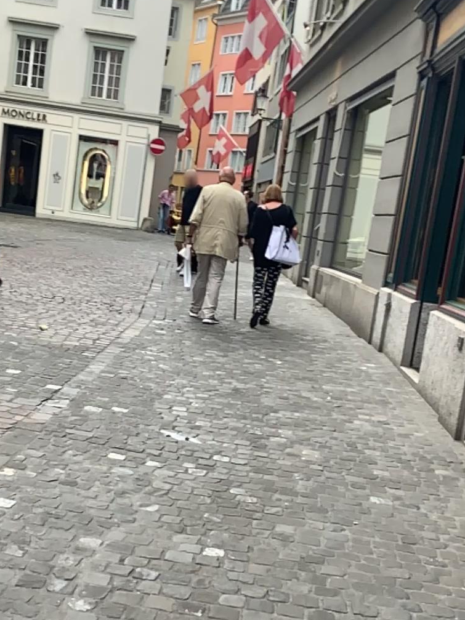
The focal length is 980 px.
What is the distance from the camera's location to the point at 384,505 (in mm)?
4547

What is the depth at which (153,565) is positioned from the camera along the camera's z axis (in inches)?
138

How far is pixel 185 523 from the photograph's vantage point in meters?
3.99

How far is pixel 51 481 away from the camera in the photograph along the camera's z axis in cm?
425

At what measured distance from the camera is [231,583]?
3.43 m

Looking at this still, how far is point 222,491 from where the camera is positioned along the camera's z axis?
176 inches
